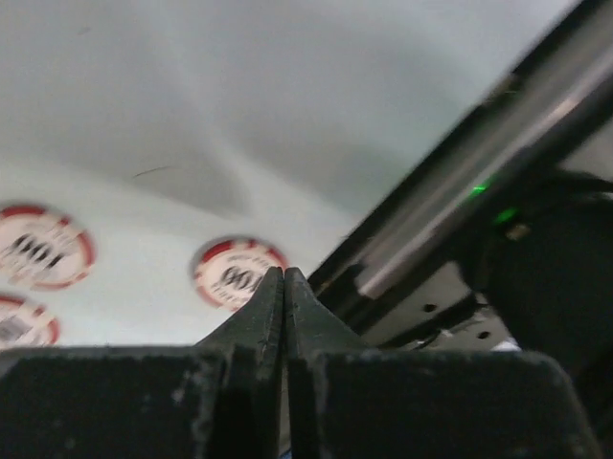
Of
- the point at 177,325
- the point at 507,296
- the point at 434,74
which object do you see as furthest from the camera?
the point at 177,325

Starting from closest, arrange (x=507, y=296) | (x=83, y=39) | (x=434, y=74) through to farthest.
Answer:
(x=83, y=39) → (x=434, y=74) → (x=507, y=296)

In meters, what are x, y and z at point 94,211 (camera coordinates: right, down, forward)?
(-0.079, -0.007, 0.149)

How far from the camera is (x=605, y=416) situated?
129 mm

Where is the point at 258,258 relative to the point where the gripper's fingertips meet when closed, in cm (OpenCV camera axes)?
(-1.2, -0.6, 2.3)

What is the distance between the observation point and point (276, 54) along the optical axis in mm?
125

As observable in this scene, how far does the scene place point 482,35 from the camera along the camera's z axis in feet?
0.428

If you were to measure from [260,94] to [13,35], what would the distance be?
0.072m

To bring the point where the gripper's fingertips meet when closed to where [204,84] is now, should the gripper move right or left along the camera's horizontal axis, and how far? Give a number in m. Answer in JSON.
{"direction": "left", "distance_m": 0.024}

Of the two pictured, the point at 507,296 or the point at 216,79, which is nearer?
the point at 216,79

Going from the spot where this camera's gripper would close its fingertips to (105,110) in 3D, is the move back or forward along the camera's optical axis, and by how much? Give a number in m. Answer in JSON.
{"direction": "back", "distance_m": 0.021}

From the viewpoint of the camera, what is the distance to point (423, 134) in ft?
0.486

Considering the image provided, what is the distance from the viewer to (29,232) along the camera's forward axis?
15.0 centimetres

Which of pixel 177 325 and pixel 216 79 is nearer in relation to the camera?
pixel 216 79

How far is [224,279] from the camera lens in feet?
0.579

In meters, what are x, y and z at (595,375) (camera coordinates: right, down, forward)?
(0.087, 0.044, 0.127)

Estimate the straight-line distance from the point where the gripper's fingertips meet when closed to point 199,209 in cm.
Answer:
4.2

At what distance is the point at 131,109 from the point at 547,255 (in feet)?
0.485

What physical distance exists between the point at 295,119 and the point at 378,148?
3.2 cm

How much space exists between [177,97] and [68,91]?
0.033 metres

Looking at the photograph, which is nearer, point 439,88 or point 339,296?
point 439,88

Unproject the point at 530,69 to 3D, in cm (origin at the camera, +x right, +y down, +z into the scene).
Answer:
(7.5, -5.4, 14.1)

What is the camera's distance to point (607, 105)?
5.76 inches

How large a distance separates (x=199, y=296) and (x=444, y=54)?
0.442 ft

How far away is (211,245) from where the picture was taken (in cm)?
16.6

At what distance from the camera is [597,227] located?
141 mm

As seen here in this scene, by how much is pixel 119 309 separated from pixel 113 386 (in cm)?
16.5
